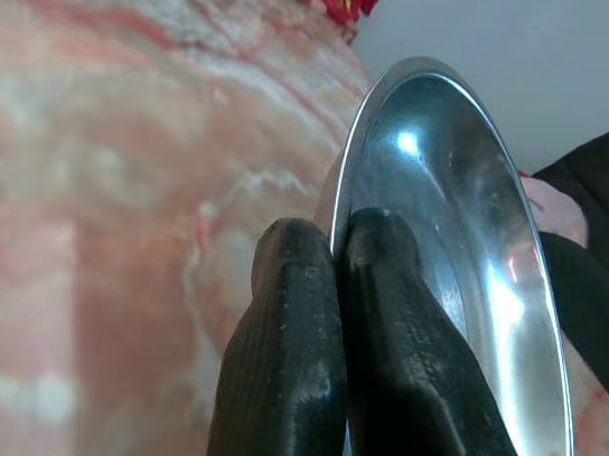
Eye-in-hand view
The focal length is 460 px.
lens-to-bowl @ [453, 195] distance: 220 mm
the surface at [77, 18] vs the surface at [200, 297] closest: The surface at [200, 297]
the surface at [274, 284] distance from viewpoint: 71 mm
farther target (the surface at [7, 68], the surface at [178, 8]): The surface at [178, 8]
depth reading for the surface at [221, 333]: 220 mm
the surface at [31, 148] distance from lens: 226 mm
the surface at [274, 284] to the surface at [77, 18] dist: 352 mm
